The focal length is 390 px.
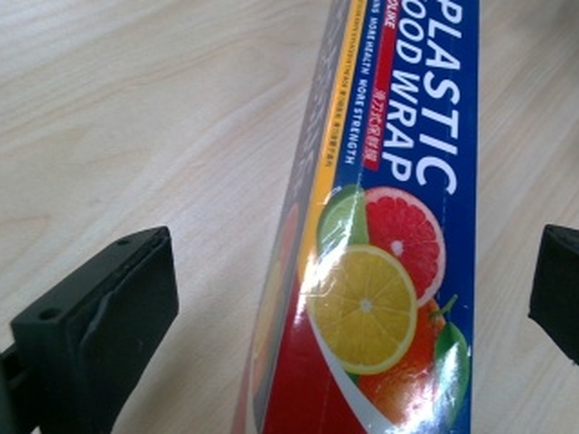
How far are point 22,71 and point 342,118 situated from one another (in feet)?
0.41

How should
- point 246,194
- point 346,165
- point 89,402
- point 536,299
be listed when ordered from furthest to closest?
point 246,194 → point 346,165 → point 536,299 → point 89,402

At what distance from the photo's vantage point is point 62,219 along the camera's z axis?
139 mm

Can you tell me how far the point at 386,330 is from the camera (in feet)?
0.31

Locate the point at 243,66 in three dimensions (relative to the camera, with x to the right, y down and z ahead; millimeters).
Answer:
(-20, -68, 178)

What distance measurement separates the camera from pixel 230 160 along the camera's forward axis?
160mm

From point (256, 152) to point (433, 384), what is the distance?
0.360 ft

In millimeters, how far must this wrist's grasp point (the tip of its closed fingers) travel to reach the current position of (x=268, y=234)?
48

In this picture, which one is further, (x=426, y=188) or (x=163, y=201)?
(x=163, y=201)

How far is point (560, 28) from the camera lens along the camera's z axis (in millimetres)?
244

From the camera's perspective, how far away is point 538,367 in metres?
0.16

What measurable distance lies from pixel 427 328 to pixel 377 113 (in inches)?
2.48

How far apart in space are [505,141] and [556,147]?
34mm

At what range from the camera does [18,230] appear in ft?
0.44

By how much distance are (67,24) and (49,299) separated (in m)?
0.15

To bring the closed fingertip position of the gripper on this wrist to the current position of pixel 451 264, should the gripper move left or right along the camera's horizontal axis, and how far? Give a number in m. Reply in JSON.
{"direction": "right", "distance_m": 0.027}

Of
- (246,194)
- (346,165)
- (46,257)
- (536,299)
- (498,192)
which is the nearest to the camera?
(536,299)

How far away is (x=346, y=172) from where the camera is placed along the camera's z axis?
108 mm

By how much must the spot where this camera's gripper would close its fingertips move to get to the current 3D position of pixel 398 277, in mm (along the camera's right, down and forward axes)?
(11, 8, -13)

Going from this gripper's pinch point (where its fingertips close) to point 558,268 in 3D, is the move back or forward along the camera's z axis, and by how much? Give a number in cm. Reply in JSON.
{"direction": "back", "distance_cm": 3.3}

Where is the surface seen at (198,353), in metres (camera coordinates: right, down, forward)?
(-0.030, 0.046, 0.133)

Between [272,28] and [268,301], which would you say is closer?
[268,301]

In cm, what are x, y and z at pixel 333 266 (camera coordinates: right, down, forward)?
(1.1, 1.2, 9.8)

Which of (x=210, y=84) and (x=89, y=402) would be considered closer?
(x=89, y=402)

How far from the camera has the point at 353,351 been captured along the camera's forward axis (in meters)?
0.09

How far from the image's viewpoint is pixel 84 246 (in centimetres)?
13.7

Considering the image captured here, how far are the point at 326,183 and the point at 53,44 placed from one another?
0.13 meters
